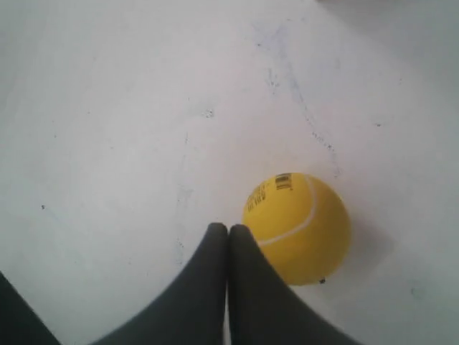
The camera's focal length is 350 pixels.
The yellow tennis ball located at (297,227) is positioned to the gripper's right.
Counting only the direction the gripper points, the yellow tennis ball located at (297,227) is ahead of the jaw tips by four centimetres.
